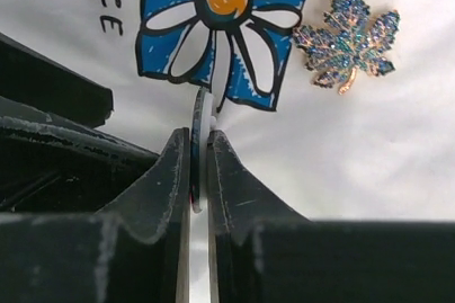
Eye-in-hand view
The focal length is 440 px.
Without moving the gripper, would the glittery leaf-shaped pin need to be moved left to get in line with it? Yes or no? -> Yes
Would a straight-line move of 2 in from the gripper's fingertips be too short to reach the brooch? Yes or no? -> No
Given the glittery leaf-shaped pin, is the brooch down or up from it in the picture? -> Down
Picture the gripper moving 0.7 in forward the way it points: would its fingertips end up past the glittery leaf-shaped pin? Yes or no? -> No
